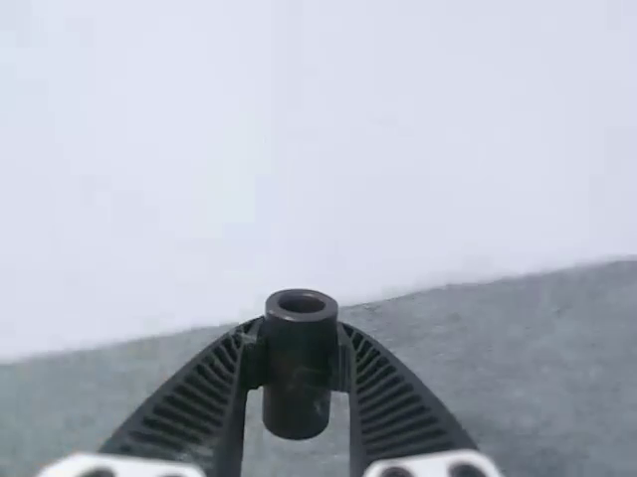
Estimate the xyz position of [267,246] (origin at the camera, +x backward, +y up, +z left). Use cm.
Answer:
(-30.3, -0.5, 4.2)

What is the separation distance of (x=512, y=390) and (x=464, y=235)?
0.10m

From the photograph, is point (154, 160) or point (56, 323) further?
point (56, 323)

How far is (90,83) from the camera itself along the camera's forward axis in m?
0.26

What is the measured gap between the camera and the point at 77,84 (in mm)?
258

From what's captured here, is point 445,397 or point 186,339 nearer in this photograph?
point 445,397

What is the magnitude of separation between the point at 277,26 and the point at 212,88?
51 millimetres

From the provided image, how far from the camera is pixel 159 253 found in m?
0.30

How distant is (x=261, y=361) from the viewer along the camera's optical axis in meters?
0.11

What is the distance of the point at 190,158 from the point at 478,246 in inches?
7.72

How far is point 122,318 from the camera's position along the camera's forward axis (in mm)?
323

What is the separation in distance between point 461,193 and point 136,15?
21.5 centimetres

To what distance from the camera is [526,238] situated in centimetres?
30.0

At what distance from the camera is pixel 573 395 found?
0.23 metres

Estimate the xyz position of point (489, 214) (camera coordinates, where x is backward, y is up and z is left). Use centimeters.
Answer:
(-29.3, 1.6, -10.5)

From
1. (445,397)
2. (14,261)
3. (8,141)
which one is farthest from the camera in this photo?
(14,261)

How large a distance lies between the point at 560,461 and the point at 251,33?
0.26 meters

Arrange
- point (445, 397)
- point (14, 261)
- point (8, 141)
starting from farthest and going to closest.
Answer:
point (14, 261) > point (8, 141) > point (445, 397)

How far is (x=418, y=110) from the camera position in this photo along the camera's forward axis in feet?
0.88

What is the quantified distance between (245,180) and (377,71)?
104mm

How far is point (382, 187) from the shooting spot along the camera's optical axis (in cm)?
28.6

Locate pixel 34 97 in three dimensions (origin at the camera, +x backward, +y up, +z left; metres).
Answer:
(-0.260, 0.082, 0.171)

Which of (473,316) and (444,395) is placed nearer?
(444,395)
